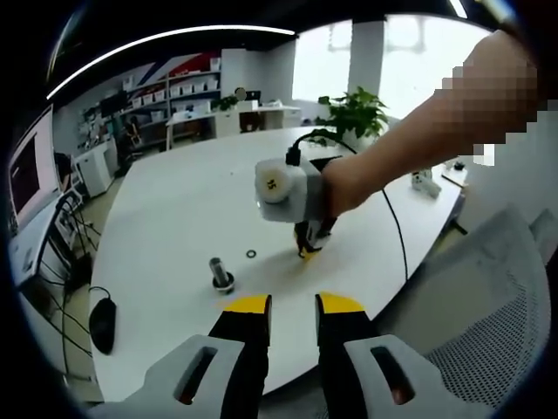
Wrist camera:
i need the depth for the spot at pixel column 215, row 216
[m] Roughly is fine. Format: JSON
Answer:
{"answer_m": 0.43}
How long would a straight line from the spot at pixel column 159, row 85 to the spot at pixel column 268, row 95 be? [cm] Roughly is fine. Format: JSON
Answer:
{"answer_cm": 316}
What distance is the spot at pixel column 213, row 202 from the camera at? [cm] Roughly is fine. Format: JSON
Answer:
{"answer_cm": 47}
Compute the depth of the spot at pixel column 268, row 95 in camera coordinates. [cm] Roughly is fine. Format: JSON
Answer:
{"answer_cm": 439}
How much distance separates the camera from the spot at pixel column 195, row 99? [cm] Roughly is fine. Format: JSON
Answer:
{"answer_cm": 382}
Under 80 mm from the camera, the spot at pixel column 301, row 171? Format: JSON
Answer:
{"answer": false}
